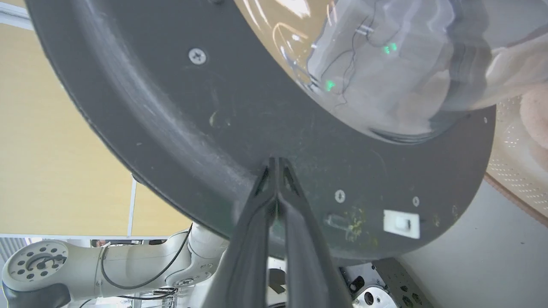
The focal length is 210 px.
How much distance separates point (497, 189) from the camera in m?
0.307
